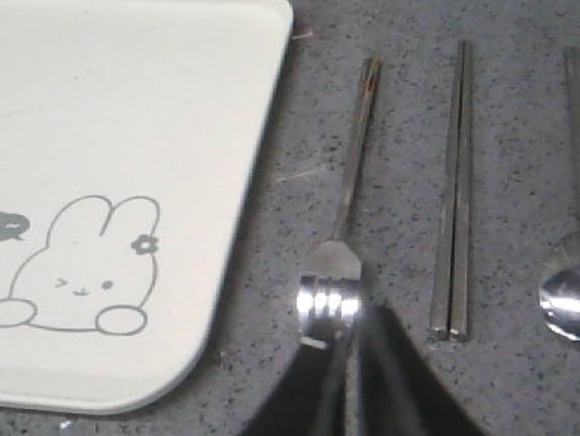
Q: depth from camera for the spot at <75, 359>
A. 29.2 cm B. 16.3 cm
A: A.
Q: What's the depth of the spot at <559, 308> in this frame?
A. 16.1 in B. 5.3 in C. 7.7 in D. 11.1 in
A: D.
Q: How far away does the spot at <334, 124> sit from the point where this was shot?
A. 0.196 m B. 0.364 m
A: B.
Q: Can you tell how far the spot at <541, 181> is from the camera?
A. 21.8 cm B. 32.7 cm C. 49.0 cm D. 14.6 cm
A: B.
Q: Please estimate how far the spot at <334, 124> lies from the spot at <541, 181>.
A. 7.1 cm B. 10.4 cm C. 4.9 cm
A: B.
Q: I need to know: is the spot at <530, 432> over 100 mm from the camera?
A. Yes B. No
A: A.
